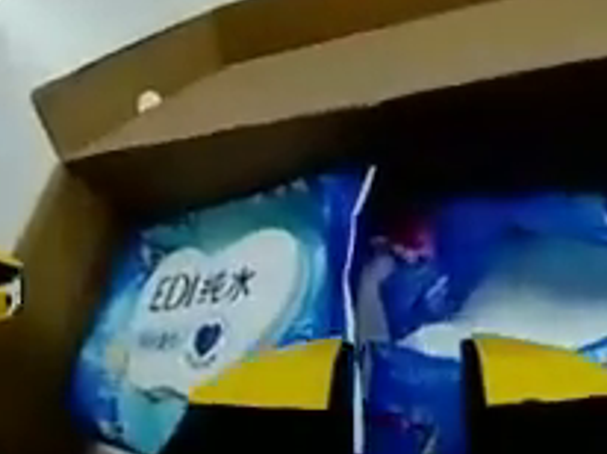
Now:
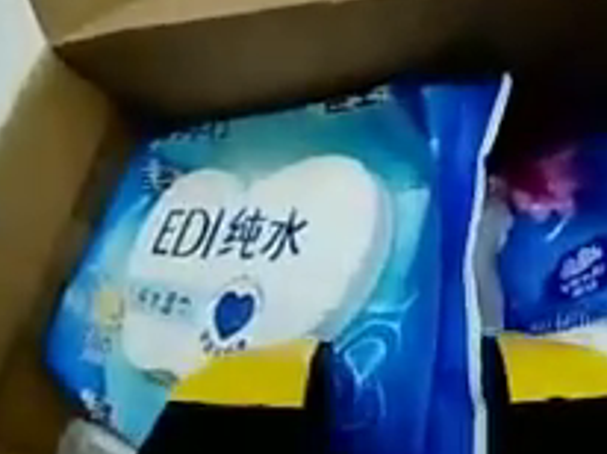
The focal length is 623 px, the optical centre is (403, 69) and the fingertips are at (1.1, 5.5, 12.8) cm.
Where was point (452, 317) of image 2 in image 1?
[338, 329]
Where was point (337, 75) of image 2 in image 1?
[270, 173]
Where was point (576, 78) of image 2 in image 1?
[430, 161]
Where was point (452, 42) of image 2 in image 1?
[342, 146]
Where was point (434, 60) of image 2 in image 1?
[334, 158]
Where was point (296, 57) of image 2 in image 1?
[242, 162]
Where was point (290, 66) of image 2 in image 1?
[237, 168]
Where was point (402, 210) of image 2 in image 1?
[315, 261]
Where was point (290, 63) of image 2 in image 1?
[237, 166]
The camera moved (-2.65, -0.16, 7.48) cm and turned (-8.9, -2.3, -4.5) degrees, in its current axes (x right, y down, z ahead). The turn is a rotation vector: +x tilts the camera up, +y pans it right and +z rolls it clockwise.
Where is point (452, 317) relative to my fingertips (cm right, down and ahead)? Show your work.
Same point in image 1: (338, 329)
Lens distortion: too large to triangulate
Depth by eye: about 11.8 cm
Right of the camera: about 1.0 cm
Down from the camera: about 5.0 cm
From the fingertips = (right, down, depth) - fingertips = (1.0, 5.0, 11.8) - (1.1, 5.5, 12.8) = (-0.1, -0.5, -1.0) cm
Between the fingers? yes
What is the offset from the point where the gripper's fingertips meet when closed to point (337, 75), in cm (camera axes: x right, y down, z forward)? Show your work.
Same point in image 1: (270, 173)
Lens distortion: too large to triangulate
Depth by eye: about 16.6 cm
Right of the camera = (x - centre x) * depth / focal length = (337 - 403) * 16.6 / 623 = -1.8 cm
Down from the camera = (y - centre y) * depth / focal length = (75 - 69) * 16.6 / 623 = 0.2 cm
From the fingertips = (right, down, depth) - fingertips = (-1.8, 0.2, 16.6) - (1.1, 5.5, 12.8) = (-2.9, -5.3, 3.8) cm
Between the fingers? no
